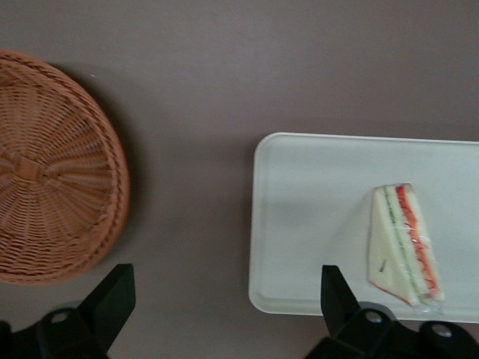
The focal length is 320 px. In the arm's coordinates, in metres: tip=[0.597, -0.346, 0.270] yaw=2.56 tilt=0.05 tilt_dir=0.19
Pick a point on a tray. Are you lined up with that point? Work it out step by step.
Tray: pixel (315, 181)
Where the gripper would land: (250, 166)
Error right in the picture ≈ 0.088 m
Error up in the picture ≈ -0.020 m
Picture right, in the arm's axes = (cos(yaw), sin(yaw)) = (cos(2.56), sin(2.56)) = (-0.836, 0.549)
Picture up, in the arm's axes = (-sin(yaw), cos(yaw)) = (-0.549, -0.836)
Move = error right × picture right + error up × picture up = 0.088 × (-0.836, 0.549) + (-0.020) × (-0.549, -0.836) = (-0.063, 0.065) m
New position = tip + move = (0.597, -0.346) + (-0.063, 0.065) = (0.534, -0.281) m
Length of the move = √((-0.063)² + 0.065²) = 0.091 m
Lined up (within 0.02 m)? 0.091 ≥ 0.02, so no
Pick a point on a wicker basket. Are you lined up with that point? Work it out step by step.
Wicker basket: pixel (60, 172)
Where the gripper would land: (250, 166)
Error right in the picture ≈ -0.252 m
Error up in the picture ≈ -0.003 m
Picture right, in the arm's axes = (cos(yaw), sin(yaw)) = (cos(2.56), sin(2.56)) = (-0.836, 0.549)
Picture up, in the arm's axes = (-sin(yaw), cos(yaw)) = (-0.549, -0.836)
Move = error right × picture right + error up × picture up = -0.252 × (-0.836, 0.549) + (-0.003) × (-0.549, -0.836) = (0.212, -0.136) m
New position = tip + move = (0.597, -0.346) + (0.212, -0.136) = (0.809, -0.482) m
Length of the move = √(0.212² + (-0.136)²) = 0.252 m
Lined up (within 0.02 m)? 0.252 ≥ 0.02, so no
